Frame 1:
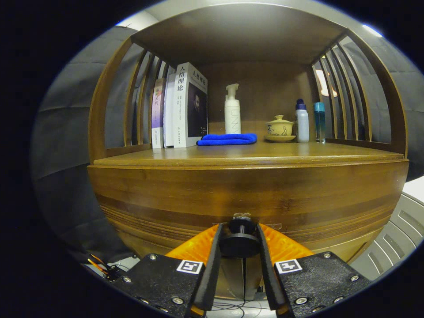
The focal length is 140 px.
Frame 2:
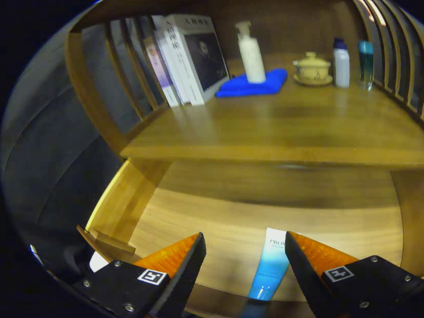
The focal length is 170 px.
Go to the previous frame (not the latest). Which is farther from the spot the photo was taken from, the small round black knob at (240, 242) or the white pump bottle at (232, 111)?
The white pump bottle.
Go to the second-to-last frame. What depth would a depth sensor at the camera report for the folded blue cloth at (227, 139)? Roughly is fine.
Around 34 cm.
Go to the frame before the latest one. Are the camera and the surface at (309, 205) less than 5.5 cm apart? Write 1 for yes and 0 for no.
0
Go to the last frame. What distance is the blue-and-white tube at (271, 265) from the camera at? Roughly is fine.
Around 16 cm.
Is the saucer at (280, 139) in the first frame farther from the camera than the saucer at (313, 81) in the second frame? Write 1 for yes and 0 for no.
1
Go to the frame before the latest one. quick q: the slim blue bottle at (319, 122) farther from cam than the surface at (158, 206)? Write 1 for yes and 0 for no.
1
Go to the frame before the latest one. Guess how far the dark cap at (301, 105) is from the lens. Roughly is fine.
Around 31 cm.
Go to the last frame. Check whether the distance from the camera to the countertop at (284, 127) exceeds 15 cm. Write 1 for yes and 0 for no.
1
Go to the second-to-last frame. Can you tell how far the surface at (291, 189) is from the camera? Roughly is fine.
Around 13 cm.
